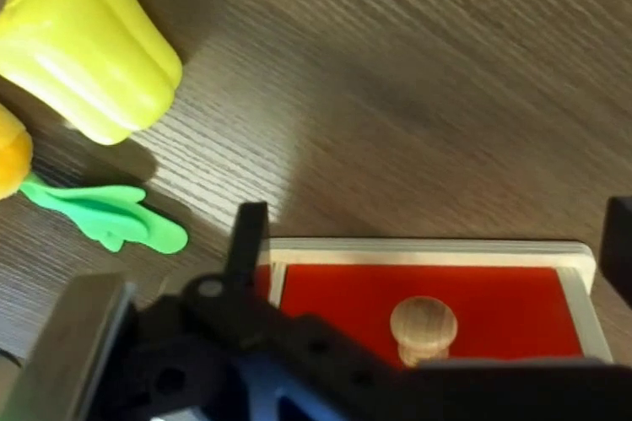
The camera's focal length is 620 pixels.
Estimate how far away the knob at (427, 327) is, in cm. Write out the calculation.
True span: about 2.2 cm
Opposite edges: (392, 336), (457, 320)
Span in pixels = sqrt((457 - 392)^2 + (336 - 320)^2) = 67 px
Distance from the camera = focal length * true span / span in pixels = 620 * 2.2 / 67 = 20.4 cm
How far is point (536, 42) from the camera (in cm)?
21.8
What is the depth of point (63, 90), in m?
0.201
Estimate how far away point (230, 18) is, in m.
0.224
